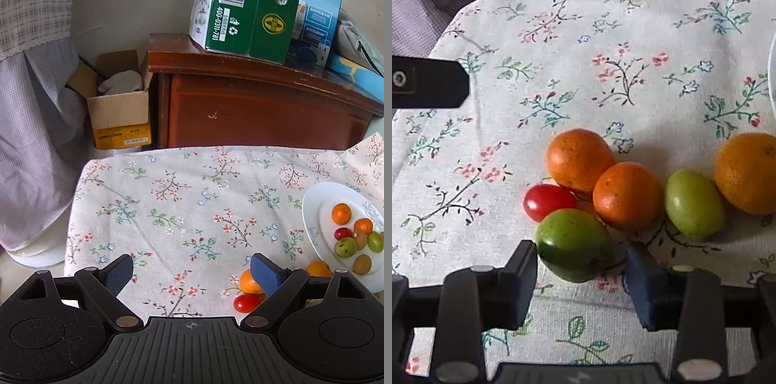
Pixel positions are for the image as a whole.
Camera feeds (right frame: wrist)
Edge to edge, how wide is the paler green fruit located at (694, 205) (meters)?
It measures about 0.022m.
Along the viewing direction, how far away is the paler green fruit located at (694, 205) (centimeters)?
Somewhere near 15.5cm.
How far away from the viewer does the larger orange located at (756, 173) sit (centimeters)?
Depth: 14.4cm.
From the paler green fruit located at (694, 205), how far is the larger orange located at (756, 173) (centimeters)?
It's about 2.7cm.
